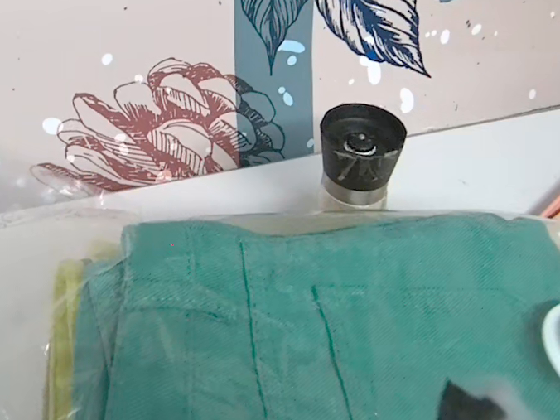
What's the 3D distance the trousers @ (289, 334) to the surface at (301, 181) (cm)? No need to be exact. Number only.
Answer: 31
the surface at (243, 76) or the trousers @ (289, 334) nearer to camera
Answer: trousers @ (289, 334)
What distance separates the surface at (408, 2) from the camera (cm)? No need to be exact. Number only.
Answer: 59
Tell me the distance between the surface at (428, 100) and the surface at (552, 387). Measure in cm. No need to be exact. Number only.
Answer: 42
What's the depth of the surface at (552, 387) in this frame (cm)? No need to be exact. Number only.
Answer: 31
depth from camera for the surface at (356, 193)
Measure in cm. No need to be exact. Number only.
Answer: 44
